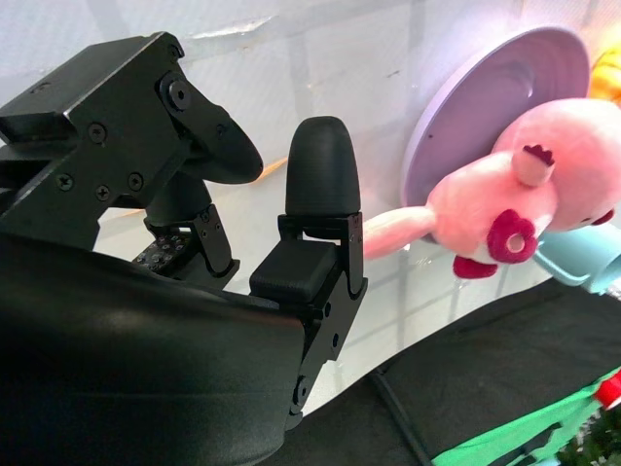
The camera is separated from pixel (468, 33) by 27.4cm.
The distance from the camera to pixel (382, 103) is 27.4cm.
From the lens, pixel (493, 376) is about 78.4cm away.
Pixel (598, 53) lies at roughly 35.1cm from the camera.
The estimated depth of pixel (463, 383) from the camera is 77.3cm.
Pixel (490, 298) is at a depth of 55.5cm.
